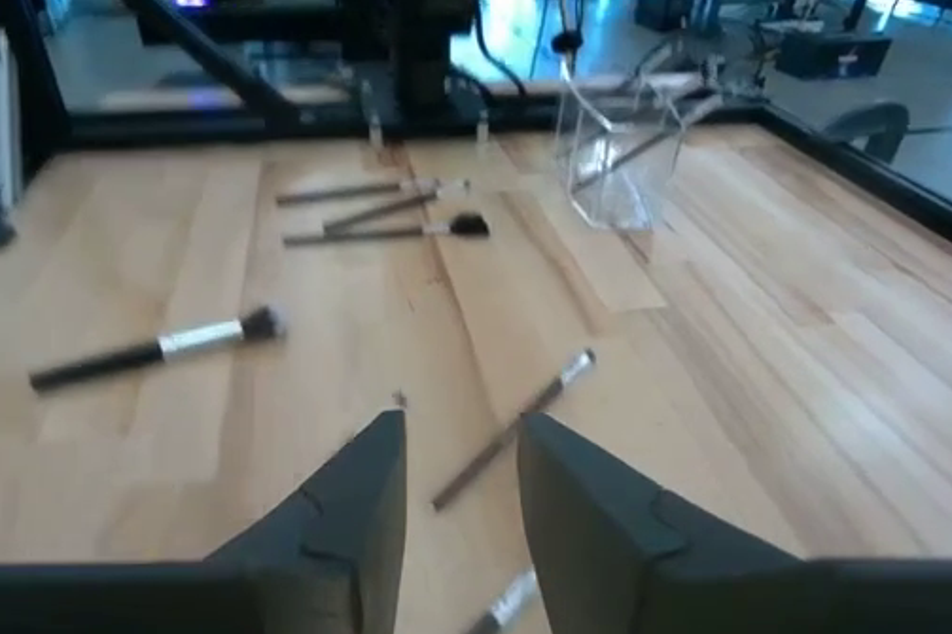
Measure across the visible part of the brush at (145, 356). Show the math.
Physical size: about 13.6 cm
Edges: (34, 388), (281, 318)
Size in the image = sqrt((281 - 34)^2 + (388 - 318)^2) = 257 px
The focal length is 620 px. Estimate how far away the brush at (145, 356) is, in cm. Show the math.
Distance = focal length * physical size / size in the image = 620 * 13.6 / 257 = 32.8 cm
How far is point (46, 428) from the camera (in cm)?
30.7
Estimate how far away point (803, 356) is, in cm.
35.4
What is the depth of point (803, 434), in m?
0.307
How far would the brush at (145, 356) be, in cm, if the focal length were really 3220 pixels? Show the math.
Distance = focal length * physical size / size in the image = 3220 * 13.6 / 257 = 170.4 cm
